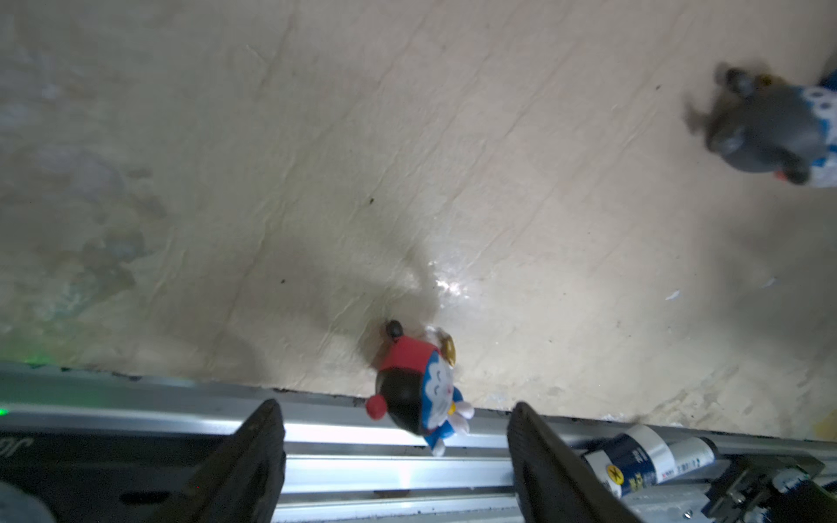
Tell me how far the end effector's fingertips are from the aluminium rail. Give it in inches. Format: JSON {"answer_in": 3.5}
How far ahead, along the approach direction, is the red-and-black hat from the gripper fingers (inches)? Format: JSON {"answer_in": 0.3}
Relative to the gripper, where exactly is the blue-and-white marker pen: left/right, above/below, ahead/behind (inches)? Format: JSON Count right and down and forward as positive. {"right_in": 6.0, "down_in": 3.8, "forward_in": 1.7}
